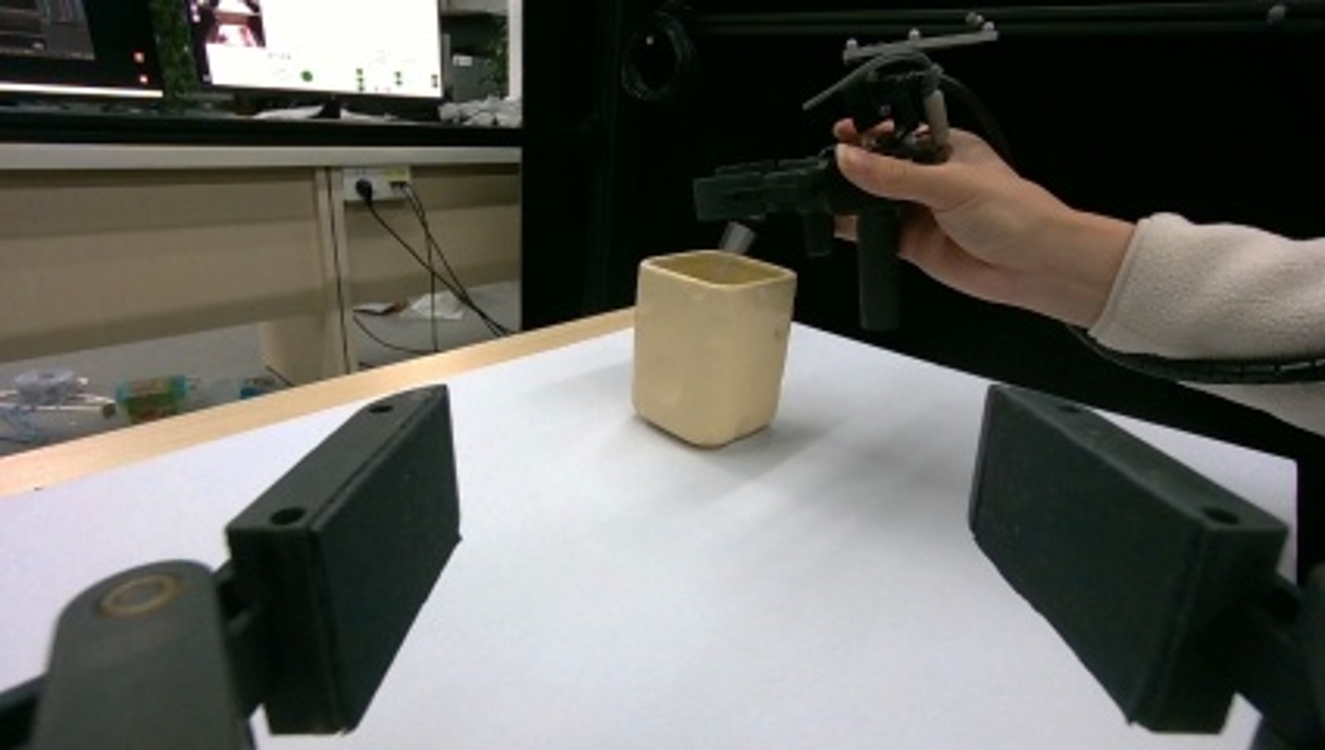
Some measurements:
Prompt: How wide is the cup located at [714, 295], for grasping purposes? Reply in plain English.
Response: The breadth of the cup located at [714, 295] is about 0.097 m.

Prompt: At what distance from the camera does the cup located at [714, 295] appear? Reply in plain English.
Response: The scene depth at the cup located at [714, 295] is 0.396 m.

